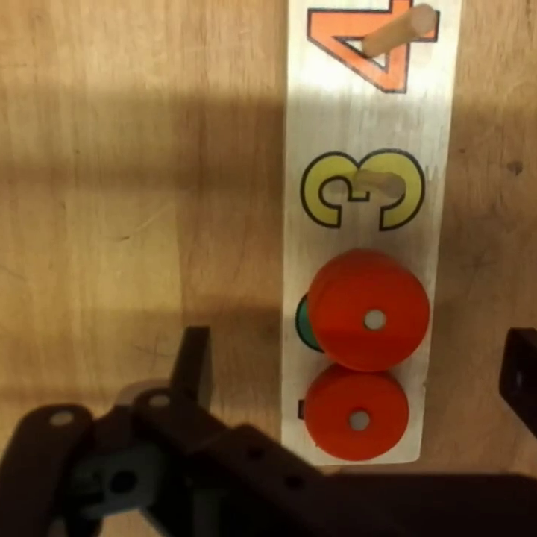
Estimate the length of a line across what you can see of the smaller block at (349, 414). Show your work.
Real size: about 3.7 cm
Opposite edges: (304, 408), (408, 422)
Size in the image = sqrt((408 - 304)^2 + (422 - 408)^2) = 105 px
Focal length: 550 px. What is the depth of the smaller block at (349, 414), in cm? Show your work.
Distance = focal length * real size / size in the image = 550 * 3.7 / 105 = 19.4 cm
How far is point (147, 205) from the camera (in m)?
0.189
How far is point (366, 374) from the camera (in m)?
0.185
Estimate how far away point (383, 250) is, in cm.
18.7
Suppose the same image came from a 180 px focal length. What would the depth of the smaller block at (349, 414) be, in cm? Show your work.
Distance = focal length * real size / size in the image = 180 * 3.7 / 105 = 6.3 cm
